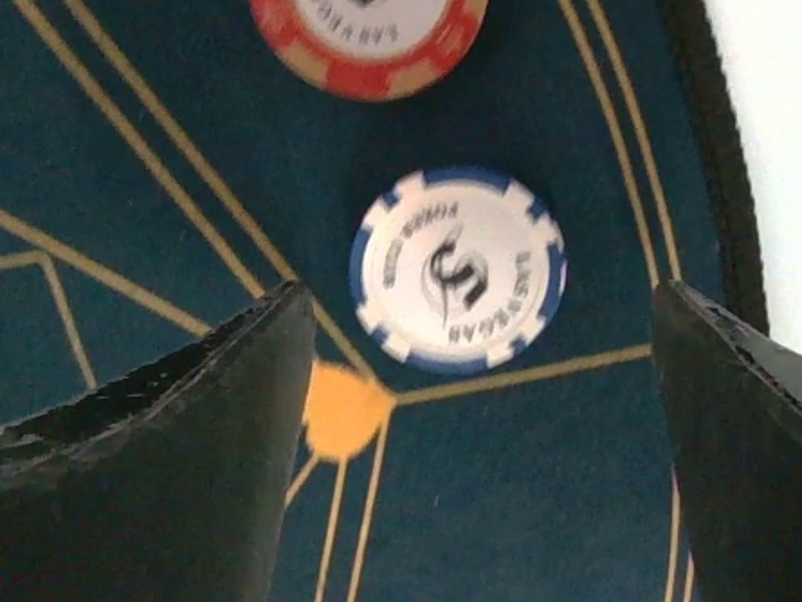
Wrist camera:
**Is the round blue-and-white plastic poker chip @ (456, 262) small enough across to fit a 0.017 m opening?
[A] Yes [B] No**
B

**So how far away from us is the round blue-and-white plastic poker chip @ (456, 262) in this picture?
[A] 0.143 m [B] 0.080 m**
A

